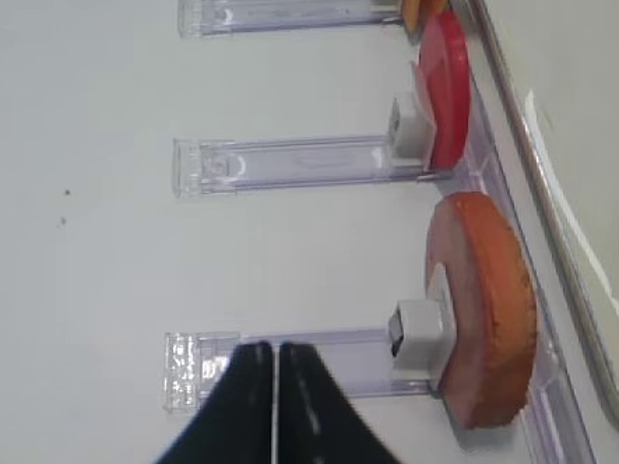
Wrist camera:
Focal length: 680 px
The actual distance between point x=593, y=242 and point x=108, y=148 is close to 0.28m.
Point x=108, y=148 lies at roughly 0.41m from the camera.
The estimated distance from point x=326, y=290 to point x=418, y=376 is 0.07m.
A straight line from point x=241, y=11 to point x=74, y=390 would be 0.28m long.
